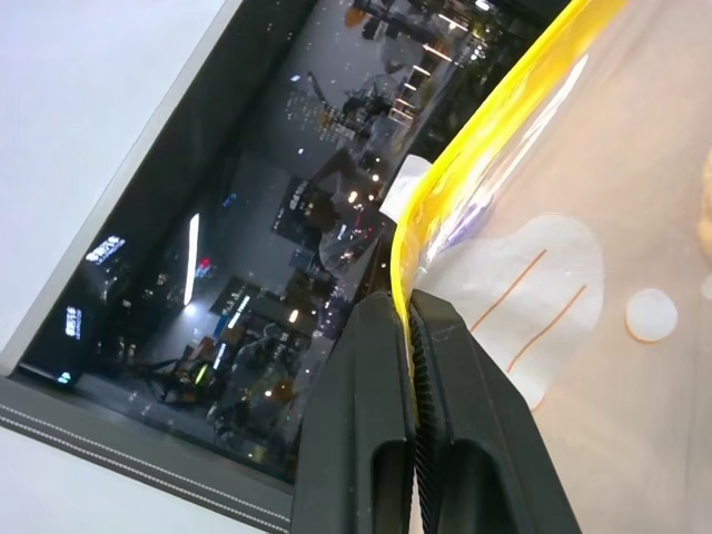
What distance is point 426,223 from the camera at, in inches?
The depth is 3 inches.

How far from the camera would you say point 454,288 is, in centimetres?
Looks like 11 centimetres.

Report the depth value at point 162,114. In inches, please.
About 27 inches.

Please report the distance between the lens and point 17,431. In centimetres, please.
Roughly 55 centimetres from the viewpoint.

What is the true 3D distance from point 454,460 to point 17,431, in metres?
That's roughly 0.68 metres.

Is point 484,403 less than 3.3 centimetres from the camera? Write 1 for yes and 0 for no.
0

